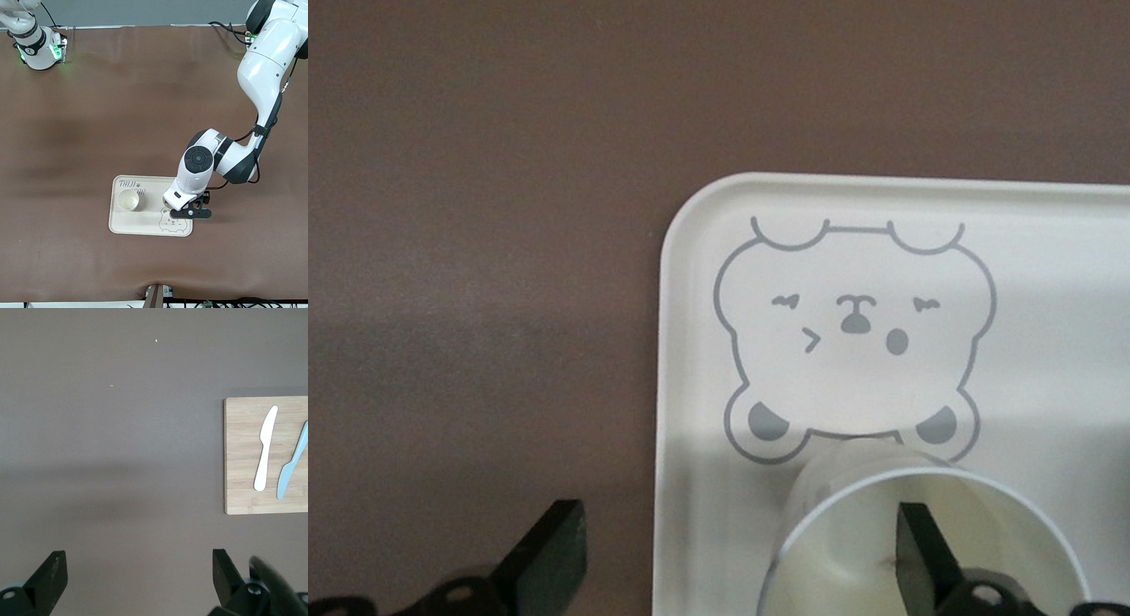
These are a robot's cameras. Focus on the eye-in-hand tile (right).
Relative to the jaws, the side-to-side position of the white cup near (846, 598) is 3.5 cm right.
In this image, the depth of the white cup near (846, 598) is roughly 20.3 cm.
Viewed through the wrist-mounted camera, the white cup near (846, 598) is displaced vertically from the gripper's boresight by 4.0 cm down.
